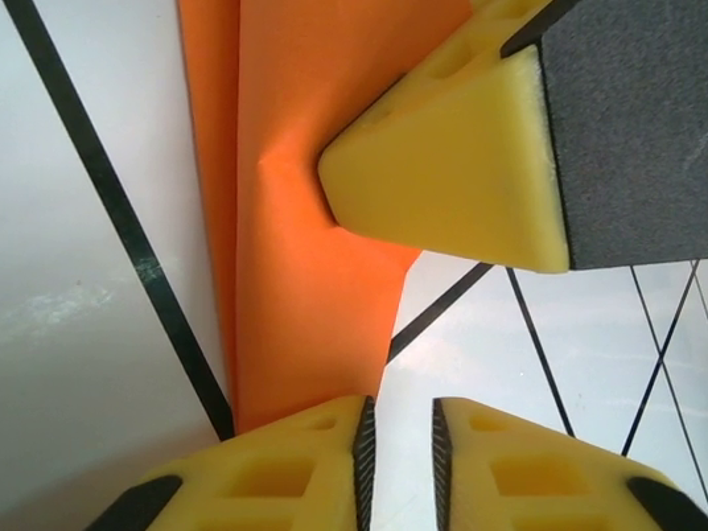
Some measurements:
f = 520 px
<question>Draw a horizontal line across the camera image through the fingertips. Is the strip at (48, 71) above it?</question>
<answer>Yes.</answer>
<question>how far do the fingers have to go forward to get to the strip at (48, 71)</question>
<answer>The strip at (48, 71) is 1.1 centimeters ahead.</answer>
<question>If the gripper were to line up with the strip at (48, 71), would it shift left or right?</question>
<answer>The strip at (48, 71)? left.</answer>
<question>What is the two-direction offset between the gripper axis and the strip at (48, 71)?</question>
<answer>Go 5.3 centimeters to the left and 5.9 centimeters up.</answer>
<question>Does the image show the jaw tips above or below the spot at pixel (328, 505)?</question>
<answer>The jaw tips appear above the spot at pixel (328, 505) in the image.</answer>
